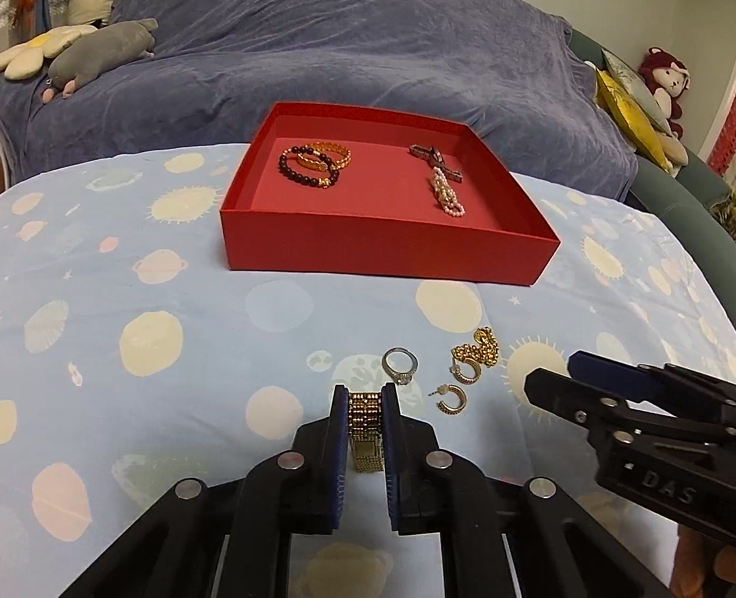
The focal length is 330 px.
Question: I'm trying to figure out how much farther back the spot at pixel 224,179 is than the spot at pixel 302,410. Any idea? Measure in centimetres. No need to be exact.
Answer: 13 centimeters

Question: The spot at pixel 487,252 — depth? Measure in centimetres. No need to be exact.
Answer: 23 centimeters

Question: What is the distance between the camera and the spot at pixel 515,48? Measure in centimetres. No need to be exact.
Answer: 99 centimeters

